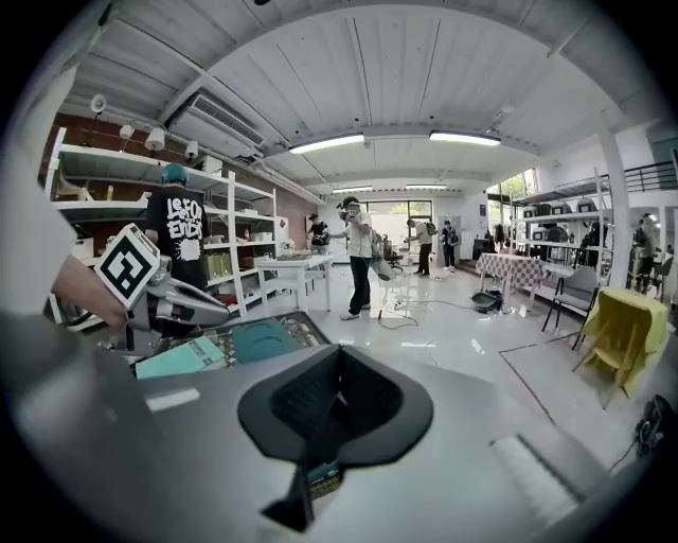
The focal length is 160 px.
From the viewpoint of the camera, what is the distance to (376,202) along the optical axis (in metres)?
5.01

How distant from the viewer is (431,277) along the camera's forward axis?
376.0 cm

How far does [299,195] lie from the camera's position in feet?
15.11

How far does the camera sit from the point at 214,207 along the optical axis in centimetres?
191.6

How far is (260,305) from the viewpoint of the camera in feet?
7.95

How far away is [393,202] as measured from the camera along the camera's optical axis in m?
4.89

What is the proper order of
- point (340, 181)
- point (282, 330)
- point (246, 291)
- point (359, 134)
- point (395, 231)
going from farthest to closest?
point (395, 231) > point (340, 181) > point (246, 291) > point (359, 134) > point (282, 330)

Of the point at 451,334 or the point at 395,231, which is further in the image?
the point at 395,231

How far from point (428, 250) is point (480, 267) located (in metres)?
1.62

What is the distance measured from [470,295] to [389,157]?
3.27 meters

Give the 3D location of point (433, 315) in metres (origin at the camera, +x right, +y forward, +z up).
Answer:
(1.179, 1.870, -0.626)

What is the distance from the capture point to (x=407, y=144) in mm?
2516

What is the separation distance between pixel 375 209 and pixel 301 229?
2514 mm

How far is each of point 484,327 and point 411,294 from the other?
1365 millimetres

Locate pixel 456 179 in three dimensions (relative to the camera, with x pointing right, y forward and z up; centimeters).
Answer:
(298.4, 339.3, 231.6)

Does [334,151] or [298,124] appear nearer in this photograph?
[298,124]

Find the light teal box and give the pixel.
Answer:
[181,358]

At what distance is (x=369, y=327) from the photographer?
1747 millimetres
